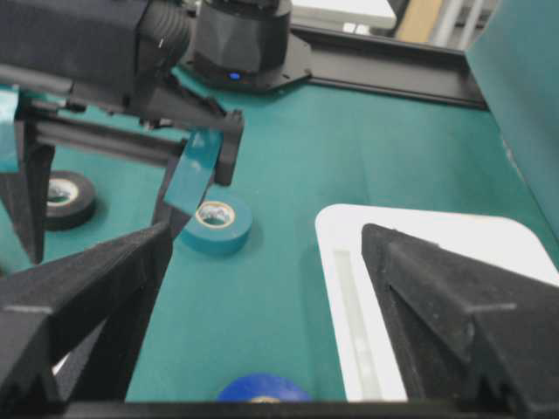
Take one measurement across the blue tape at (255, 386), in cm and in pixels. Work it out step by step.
Physical size: about 1.6 cm
Edges: (263, 373), (264, 396)
Size in pixels = sqrt((264 - 263)^2 + (396 - 373)^2) = 23 px
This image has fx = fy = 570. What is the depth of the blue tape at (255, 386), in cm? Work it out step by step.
Depth = focal length * physical size / size in pixels = 570 * 1.6 / 23 = 39.7 cm
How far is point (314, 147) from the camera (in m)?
0.661
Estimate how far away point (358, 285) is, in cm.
50.6
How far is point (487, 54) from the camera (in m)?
0.774
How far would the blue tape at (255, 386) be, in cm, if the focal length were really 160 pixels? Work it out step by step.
Depth = focal length * physical size / size in pixels = 160 * 1.6 / 23 = 11.1 cm
